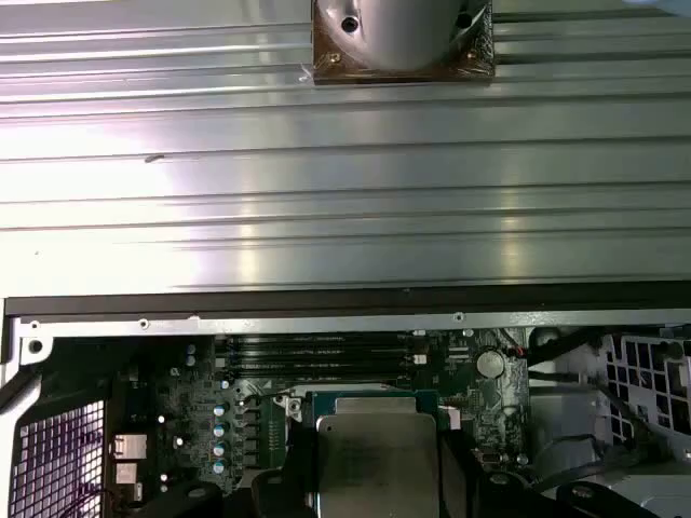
[request] i need the depth for point <32, 370>
A rough figure will do. Use a full sentence.
[reply] Point <32, 370> sits 20 centimetres from the camera.
[request] If I'm looking through this camera, how far away is point <294, 362>? A rough figure will do. Use a full sentence.
[reply] Looking through the camera, point <294, 362> is about 33 centimetres away.
[request] Would you say point <104, 190> lies more than 20 centimetres from where the camera is? Write 1 for yes and 0 for no.
[reply] 1
[request] camera-to-point <93, 150> minus camera-to-point <524, 366>? A rough figure will do. Use a full sentence.
[reply] Along the optical axis, point <93, 150> is offset behind point <524, 366> by 6 centimetres.
[request] How far into the scene is point <219, 104>, counting from the camera? A rough figure will do. Use a full sentence.
[reply] The camera sees point <219, 104> at a depth of 38 centimetres.
[request] How far off is point <587, 439> from whoever took this picture? A rough figure will do. Use a full sentence.
[reply] Along the camera's viewing axis, point <587, 439> is 33 centimetres out.
[request] Calculate the distance from point <104, 190> to point <294, 362>. A rough figure will do. Use a full sentence.
[reply] The direct distance between point <104, 190> and point <294, 362> works out to 23 centimetres.
